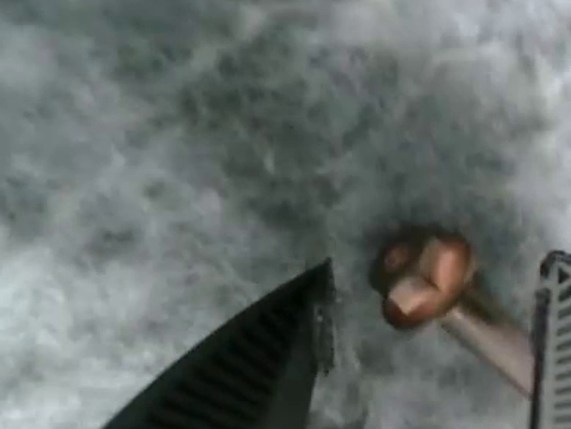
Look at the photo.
Question: The surface at [385, 350] — depth? [mm]
Answer: Approx. 136 mm

Question: How far is the bolt at [422, 279] from me, looking through this camera? [mm]
Answer: Approx. 121 mm

Question: depth from camera for the surface at [225, 368]
[mm]
Answer: Approx. 103 mm

Question: For this image, is the surface at [96, 175] less than 70 mm away from the camera? Return a boolean.
Answer: False

Question: Give the depth of the surface at [232, 221] relative to the camera. [mm]
Answer: Approx. 124 mm

Question: Where along the depth axis is the surface at [557, 406], counting from the camera? [mm]
Answer: Approx. 87 mm

Question: please estimate depth for the surface at [102, 366]
[mm]
Answer: Approx. 130 mm

